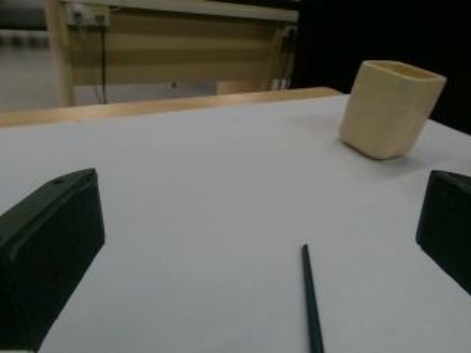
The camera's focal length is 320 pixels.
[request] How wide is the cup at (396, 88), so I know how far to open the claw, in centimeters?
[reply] 10.1
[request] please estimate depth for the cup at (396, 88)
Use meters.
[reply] 0.374
